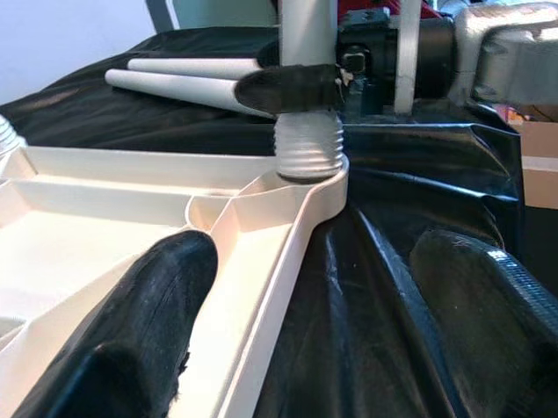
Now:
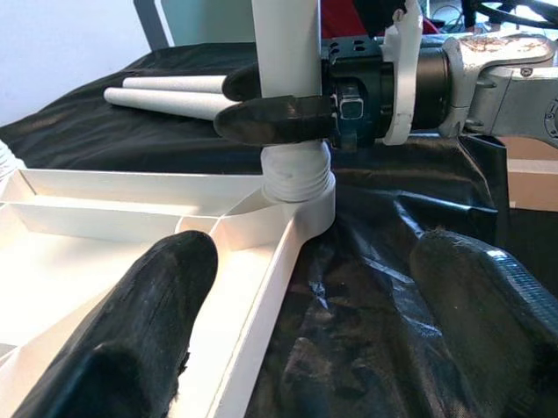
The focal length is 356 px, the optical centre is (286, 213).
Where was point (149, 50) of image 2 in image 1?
[155, 33]
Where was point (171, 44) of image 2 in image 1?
[177, 27]
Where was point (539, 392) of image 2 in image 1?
on the gripper
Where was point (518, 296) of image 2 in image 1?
on the gripper
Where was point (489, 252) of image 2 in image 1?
on the gripper
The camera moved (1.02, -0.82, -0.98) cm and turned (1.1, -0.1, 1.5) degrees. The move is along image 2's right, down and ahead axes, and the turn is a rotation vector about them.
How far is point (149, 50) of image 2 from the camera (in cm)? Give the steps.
In image 1: (155, 33)
Lens distortion: small
With the camera's turn undone = (155, 33) rotated by (-1.1, 0.1, -1.5) degrees = (152, 45)
Shift in y = 45 - 50 = -5 px, too small to triangulate
Estimated depth ≈ 89.4 cm
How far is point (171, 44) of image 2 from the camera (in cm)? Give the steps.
In image 1: (177, 27)
Lens distortion: small
With the camera's turn undone = (177, 27) rotated by (-1.1, 0.1, -1.5) degrees = (174, 39)
Shift in y = 39 - 44 = -5 px, too small to triangulate
Estimated depth ≈ 95.8 cm
